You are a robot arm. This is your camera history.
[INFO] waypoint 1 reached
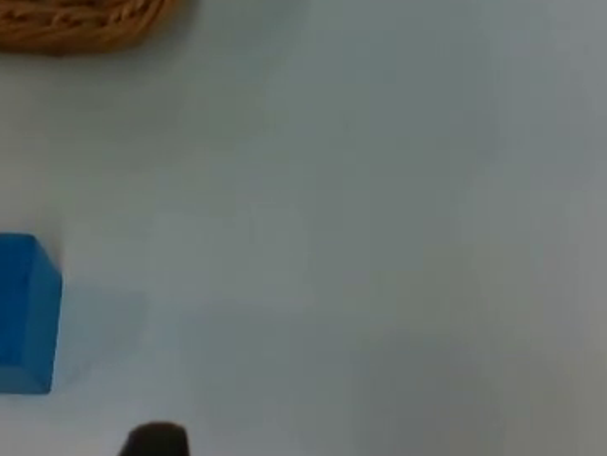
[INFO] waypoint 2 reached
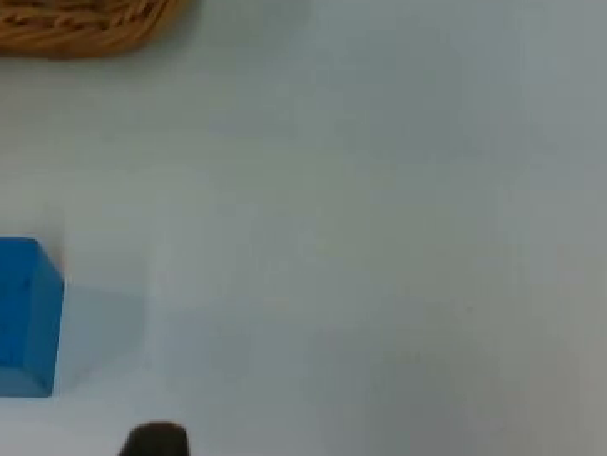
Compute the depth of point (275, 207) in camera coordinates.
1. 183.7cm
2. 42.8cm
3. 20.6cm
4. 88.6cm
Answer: 2.
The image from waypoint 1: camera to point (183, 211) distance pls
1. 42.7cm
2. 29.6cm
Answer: 1.
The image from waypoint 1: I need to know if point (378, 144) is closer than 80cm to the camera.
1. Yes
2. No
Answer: 1.
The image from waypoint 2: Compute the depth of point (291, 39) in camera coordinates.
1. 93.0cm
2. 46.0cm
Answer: 2.
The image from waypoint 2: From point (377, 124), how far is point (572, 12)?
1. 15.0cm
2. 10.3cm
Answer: 2.
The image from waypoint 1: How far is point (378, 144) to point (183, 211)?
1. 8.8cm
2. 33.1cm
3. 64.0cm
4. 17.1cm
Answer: 1.
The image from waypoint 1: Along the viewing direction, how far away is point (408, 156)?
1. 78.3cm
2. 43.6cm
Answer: 2.
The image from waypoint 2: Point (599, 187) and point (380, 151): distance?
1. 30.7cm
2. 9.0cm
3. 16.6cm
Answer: 2.
